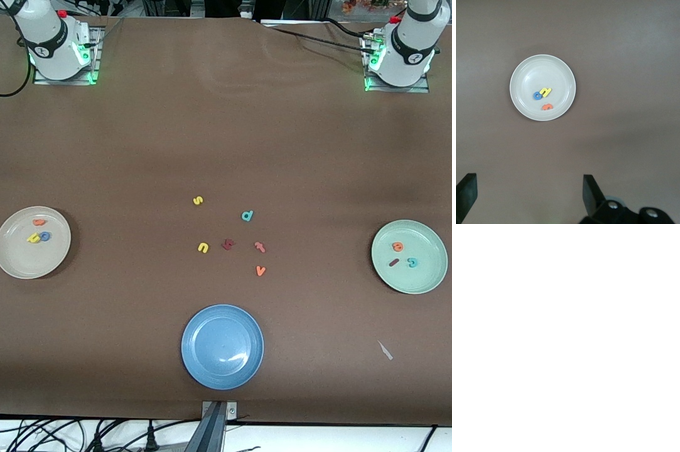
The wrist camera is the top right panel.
<question>Which direction, left or right, aligns the end effector with the beige plate at [528, 70]?</question>
<answer>Going by the photo, left.</answer>
<question>How far must the end effector move forward until its tips are level with the beige plate at [528, 70]? Use cm.</question>
<answer>That'd be 40.7cm.</answer>
